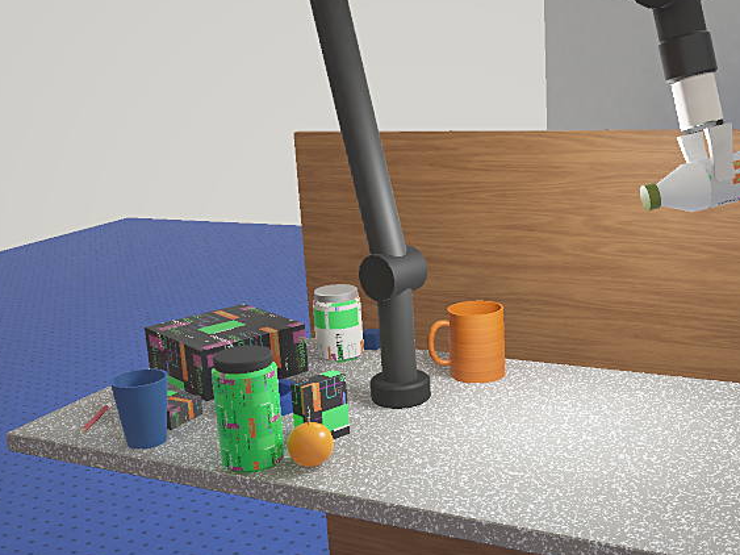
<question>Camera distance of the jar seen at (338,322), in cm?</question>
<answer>174 centimeters</answer>
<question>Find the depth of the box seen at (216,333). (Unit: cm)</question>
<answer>168 centimeters</answer>
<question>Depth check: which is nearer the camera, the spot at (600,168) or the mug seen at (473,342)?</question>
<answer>the mug seen at (473,342)</answer>
